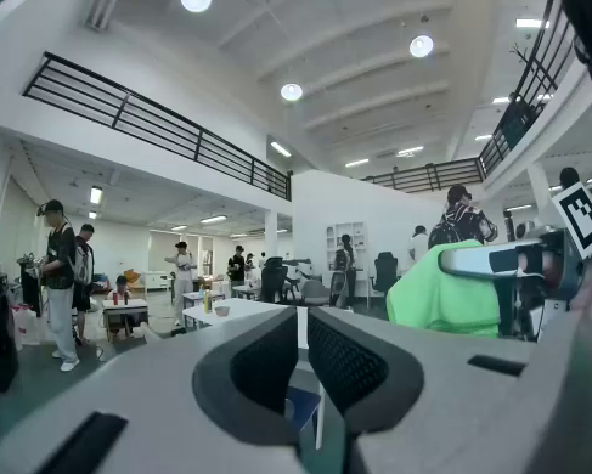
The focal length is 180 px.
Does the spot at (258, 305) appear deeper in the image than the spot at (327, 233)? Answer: no
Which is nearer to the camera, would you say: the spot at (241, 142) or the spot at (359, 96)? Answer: spot at (241, 142)
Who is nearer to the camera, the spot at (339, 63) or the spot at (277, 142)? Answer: spot at (339, 63)
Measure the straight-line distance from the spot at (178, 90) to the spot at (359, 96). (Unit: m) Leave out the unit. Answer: 4.97
